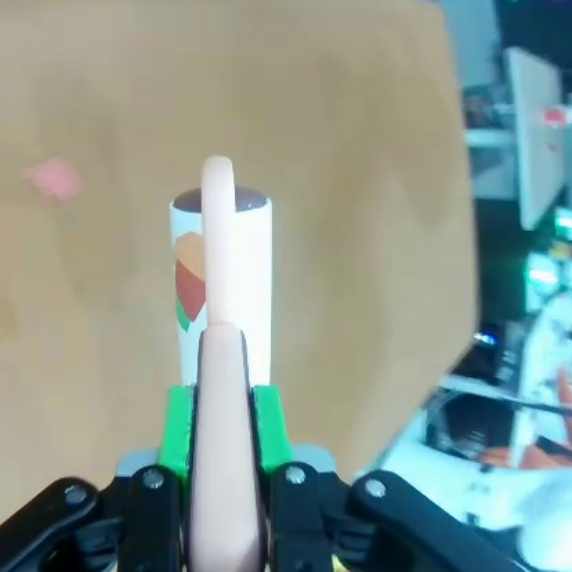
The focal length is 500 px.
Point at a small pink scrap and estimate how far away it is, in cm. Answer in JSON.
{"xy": [55, 183], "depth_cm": 28.5}
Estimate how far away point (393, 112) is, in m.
0.568
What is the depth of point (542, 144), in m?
1.584
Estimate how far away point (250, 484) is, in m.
0.113
